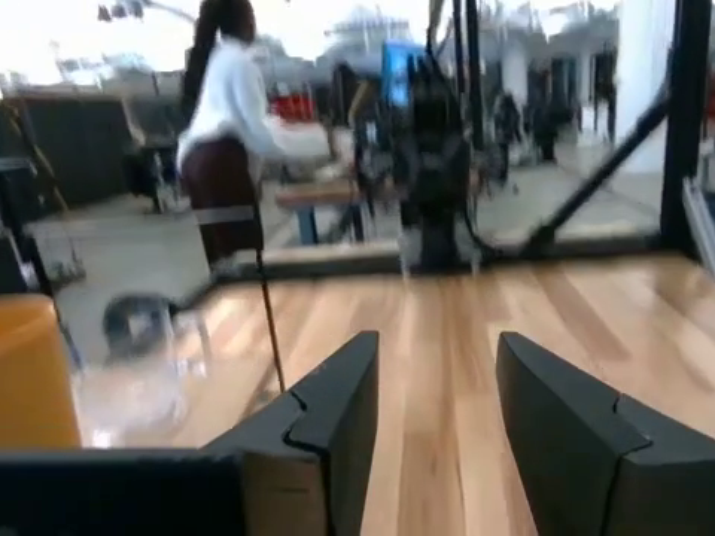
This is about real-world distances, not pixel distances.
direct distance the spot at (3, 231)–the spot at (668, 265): 435 centimetres
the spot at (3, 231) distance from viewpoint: 377 centimetres
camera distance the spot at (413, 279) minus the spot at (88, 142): -375 centimetres
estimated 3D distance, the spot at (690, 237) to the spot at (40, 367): 80 centimetres
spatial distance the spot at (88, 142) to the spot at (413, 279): 463 centimetres
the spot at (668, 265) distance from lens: 67 centimetres
